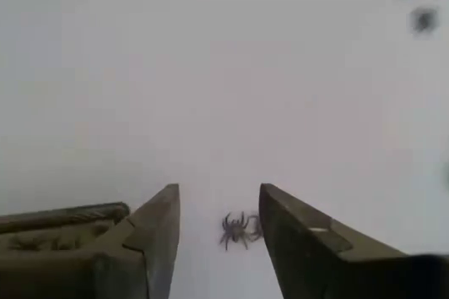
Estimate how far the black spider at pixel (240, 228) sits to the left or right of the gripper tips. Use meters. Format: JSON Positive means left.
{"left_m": -0.030}
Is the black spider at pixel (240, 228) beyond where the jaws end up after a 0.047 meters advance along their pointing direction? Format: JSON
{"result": true}
